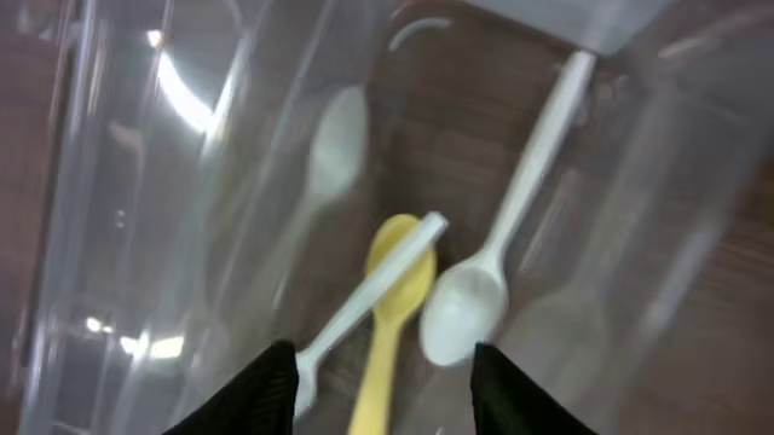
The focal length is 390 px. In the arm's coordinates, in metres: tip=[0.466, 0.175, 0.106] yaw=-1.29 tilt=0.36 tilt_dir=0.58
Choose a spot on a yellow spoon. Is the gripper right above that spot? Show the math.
Yellow spoon: pixel (393, 290)
Spot straight below the gripper: (407, 269)
Offset right in the picture ≈ -0.006 m
Offset up in the picture ≈ -0.012 m
Picture right, in the arm's axes = (cos(yaw), sin(yaw)) = (cos(-1.29), sin(-1.29)) = (0.277, -0.961)
Picture up, in the arm's axes = (-sin(yaw), cos(yaw)) = (0.961, 0.277)
Move = offset right × picture right + offset up × picture up = -0.006 × (0.277, -0.961) + (-0.012) × (0.961, 0.277) = (-0.013, 0.002) m
New position = tip + move = (0.466, 0.175) + (-0.013, 0.002) = (0.453, 0.177) m
Length of the move = √((-0.013)² + 0.002²) = 0.013 m
Lined up (within 0.02 m)? 0.013 < 0.02, so yes
